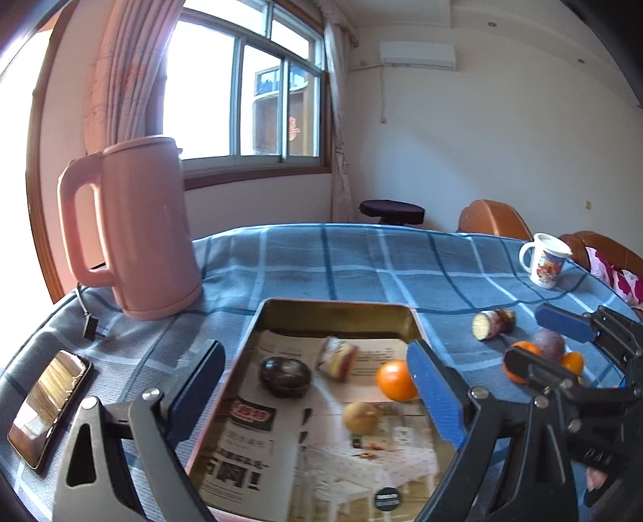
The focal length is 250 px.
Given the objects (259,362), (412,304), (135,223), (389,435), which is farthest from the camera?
(412,304)

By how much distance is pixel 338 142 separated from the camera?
7.107ft

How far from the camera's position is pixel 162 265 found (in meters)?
0.27

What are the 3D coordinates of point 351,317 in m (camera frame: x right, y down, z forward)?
(0.038, 0.043, 0.244)

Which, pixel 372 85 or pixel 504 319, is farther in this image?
pixel 372 85

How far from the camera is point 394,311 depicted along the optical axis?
23.4 cm

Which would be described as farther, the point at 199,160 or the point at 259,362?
the point at 199,160

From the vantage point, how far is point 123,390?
0.514ft

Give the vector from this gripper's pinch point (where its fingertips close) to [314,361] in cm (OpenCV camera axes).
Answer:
(0.1, 4.7, 9.1)

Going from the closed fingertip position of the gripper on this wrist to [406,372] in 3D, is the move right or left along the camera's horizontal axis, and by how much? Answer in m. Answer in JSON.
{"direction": "right", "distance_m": 0.070}

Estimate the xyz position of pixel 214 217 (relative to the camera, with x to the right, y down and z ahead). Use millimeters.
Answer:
(-531, -303, 1208)

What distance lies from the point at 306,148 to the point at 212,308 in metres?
2.17

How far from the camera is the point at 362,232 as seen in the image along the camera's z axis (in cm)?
43.2

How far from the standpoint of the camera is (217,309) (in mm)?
295

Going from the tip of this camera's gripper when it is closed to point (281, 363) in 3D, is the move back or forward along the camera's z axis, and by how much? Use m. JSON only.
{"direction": "forward", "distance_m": 0.051}

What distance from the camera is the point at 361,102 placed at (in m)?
2.12

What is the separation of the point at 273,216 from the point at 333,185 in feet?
3.18

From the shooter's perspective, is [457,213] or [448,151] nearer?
[448,151]

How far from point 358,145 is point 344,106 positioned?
0.48m

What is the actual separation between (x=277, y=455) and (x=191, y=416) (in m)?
0.10

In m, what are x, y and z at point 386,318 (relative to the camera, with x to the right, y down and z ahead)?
(0.073, 0.044, 0.239)

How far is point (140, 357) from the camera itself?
200 millimetres

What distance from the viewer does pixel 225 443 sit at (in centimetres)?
13.2

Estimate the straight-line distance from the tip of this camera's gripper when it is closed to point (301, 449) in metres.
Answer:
0.09

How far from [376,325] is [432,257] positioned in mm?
237

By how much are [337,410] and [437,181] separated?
2526 millimetres

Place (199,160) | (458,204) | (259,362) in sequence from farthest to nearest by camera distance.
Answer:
(458,204) > (199,160) > (259,362)
